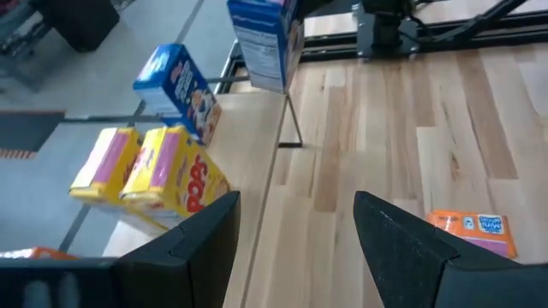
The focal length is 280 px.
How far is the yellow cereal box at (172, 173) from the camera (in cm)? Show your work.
Actual span ≈ 8.6 cm
Edges: (130, 206), (203, 149)
Apparent span = √((203 - 130)² + (206 - 149)²) = 93 px
Depth = focal length × actual span / apparent span = 280 × 8.6 / 93 = 25.9 cm
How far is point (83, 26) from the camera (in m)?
2.79
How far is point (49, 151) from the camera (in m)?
2.17
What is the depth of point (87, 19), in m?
2.82
